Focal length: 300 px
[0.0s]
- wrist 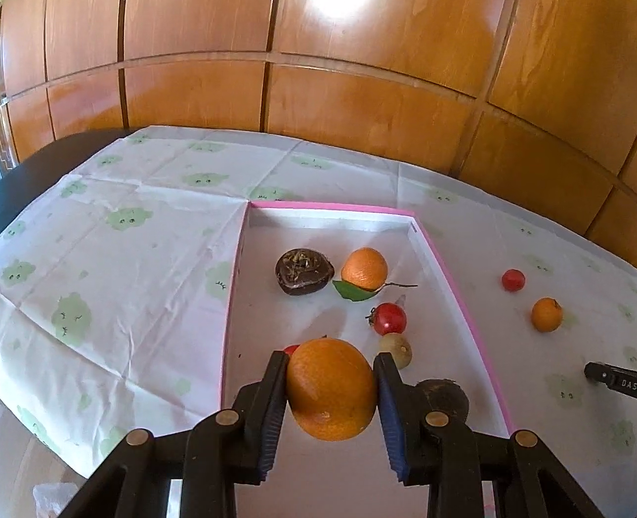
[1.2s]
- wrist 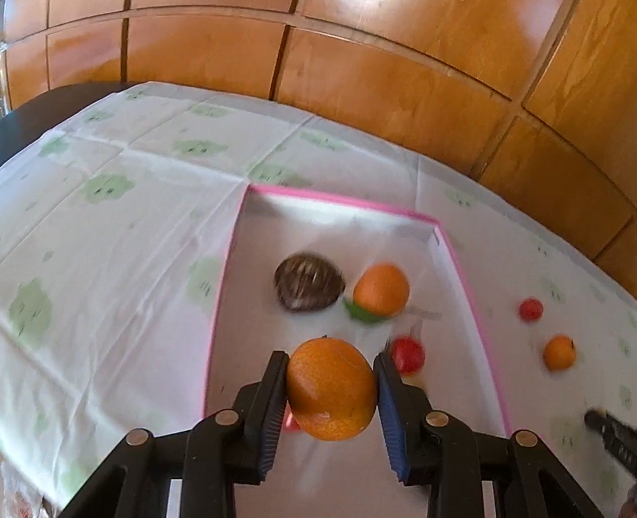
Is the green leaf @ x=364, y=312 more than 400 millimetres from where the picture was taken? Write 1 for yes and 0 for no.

0

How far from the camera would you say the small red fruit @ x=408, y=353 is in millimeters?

184 millimetres

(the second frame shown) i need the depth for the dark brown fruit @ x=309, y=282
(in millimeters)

200 millimetres

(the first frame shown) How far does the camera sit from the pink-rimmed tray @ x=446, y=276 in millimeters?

265 millimetres

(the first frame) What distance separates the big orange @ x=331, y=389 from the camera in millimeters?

95 millimetres

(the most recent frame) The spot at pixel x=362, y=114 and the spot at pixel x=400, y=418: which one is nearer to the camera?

The spot at pixel x=400, y=418

